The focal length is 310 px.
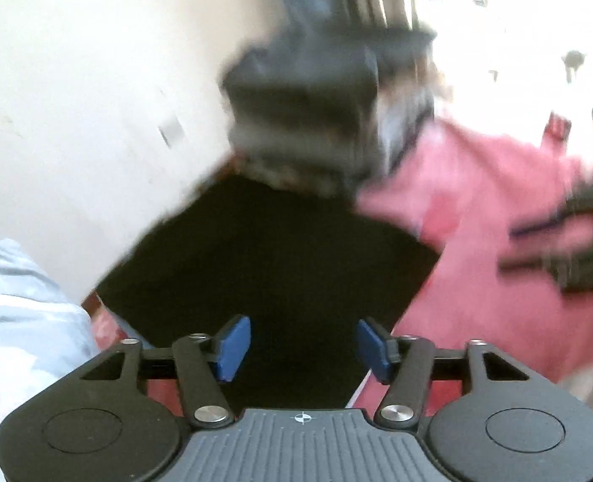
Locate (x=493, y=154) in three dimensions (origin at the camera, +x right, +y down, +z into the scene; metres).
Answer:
(0.299, -0.134, 0.403)

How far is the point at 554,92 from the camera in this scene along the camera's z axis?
1.234 meters

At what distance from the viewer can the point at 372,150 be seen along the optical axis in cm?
32.5

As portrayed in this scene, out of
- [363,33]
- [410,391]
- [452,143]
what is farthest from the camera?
[452,143]

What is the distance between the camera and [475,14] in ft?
3.914

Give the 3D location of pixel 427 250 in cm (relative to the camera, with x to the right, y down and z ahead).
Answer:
(12.4, 0.9, 28.2)

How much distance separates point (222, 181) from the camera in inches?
15.29

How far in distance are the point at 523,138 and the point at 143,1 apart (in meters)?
1.075

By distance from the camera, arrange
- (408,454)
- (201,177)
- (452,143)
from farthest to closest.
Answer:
(201,177)
(452,143)
(408,454)

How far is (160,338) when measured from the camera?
0.252 m

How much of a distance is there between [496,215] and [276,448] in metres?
0.397

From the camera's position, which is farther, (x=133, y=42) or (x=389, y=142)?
(x=133, y=42)

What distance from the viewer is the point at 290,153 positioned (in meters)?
0.376

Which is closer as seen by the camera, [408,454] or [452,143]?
[408,454]

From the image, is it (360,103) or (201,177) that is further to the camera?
(201,177)

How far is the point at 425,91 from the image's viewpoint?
1.382 ft

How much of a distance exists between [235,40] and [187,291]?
1.091 m

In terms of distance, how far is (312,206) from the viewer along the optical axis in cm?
33.0

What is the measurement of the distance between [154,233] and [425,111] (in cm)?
44.1

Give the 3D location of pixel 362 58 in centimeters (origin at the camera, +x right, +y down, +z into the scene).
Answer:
(6.6, -18.7, 28.0)

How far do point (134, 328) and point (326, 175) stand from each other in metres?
0.280

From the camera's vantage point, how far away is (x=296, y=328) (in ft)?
0.808

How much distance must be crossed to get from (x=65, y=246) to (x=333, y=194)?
2.909ft
